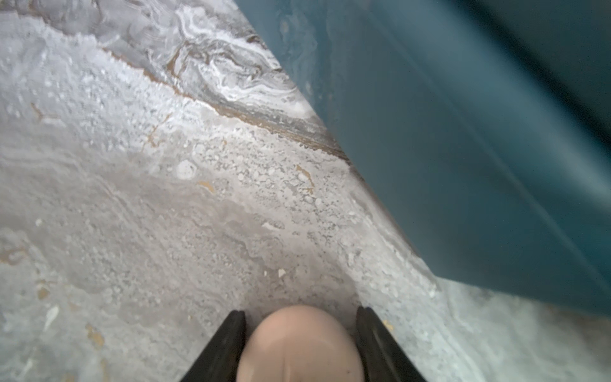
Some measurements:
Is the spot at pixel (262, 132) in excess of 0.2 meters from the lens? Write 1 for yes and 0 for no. 0
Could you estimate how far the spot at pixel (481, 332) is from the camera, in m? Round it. 0.10 meters
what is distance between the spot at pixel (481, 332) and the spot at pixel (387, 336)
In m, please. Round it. 0.06 meters
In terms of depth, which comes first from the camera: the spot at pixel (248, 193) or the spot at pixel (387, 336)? the spot at pixel (387, 336)
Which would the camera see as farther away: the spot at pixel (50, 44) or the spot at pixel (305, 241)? the spot at pixel (50, 44)
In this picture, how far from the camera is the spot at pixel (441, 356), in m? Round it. 0.09 meters
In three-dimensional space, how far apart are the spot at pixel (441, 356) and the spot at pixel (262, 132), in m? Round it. 0.13 meters
